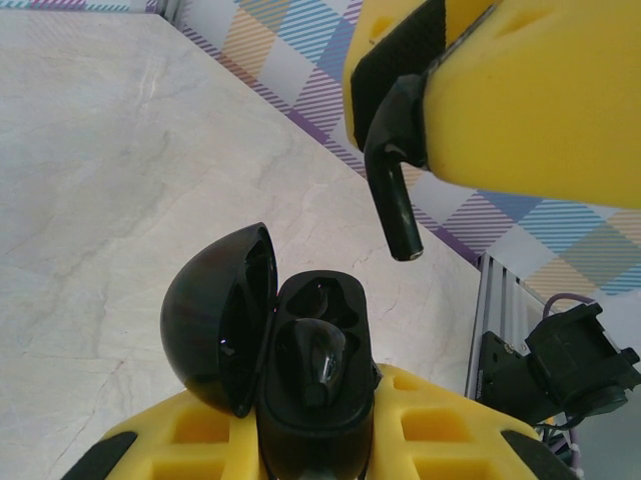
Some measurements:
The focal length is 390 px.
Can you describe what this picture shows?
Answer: Yellow gripper jaws hold an open black earbud case over a pale marbled surface, while another yellow gripper holds a black earbud above it, with a colourful checked backdrop behind.
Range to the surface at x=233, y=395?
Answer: approximately 6.2 cm
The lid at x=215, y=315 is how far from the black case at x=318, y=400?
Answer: approximately 2.1 cm
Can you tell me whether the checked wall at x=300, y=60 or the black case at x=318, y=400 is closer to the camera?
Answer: the black case
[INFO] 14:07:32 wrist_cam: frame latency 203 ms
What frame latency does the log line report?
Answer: 203 ms
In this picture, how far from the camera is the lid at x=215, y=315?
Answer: approximately 6.2 cm
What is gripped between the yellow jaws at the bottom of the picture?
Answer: an open black earbud case
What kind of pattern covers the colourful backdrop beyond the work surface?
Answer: checks with striped patches
